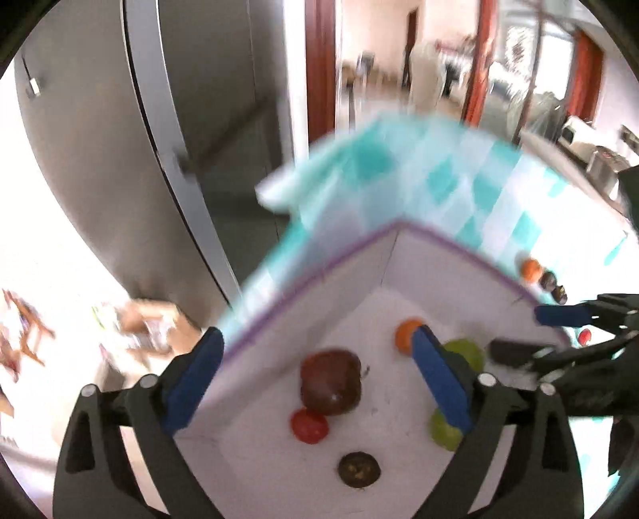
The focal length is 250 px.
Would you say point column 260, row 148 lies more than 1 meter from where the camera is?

nope

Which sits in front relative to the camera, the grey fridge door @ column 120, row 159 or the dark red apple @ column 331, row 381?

The dark red apple.

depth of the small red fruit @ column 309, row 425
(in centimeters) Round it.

Somewhere near 20 centimeters.

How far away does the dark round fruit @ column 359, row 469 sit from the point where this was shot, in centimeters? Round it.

It's about 17 centimeters away.

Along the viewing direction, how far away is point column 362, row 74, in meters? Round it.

Its depth is about 3.30 meters.

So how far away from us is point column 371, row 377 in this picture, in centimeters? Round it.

Somewhere near 25 centimeters.

